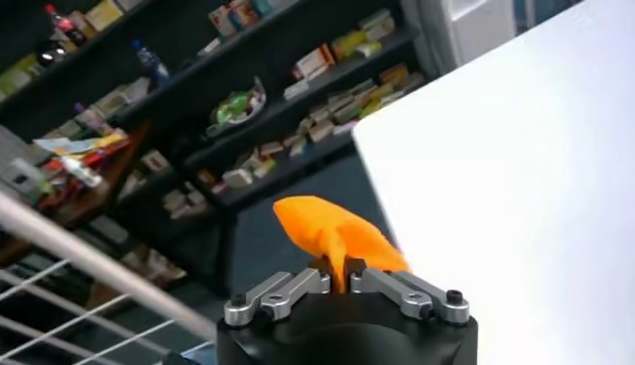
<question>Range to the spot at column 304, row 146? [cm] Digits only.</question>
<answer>193</answer>
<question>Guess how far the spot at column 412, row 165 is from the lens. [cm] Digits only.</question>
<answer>48</answer>
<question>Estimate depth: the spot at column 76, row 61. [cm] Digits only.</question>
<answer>159</answer>
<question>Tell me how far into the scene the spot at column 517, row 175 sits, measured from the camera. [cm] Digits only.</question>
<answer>39</answer>
